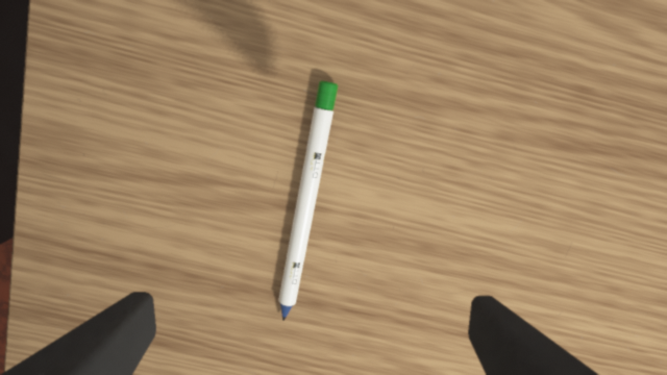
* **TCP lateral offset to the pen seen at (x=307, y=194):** left by 0.006 m
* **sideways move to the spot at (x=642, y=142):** right by 0.180 m
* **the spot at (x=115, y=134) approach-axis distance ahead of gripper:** 0.114 m
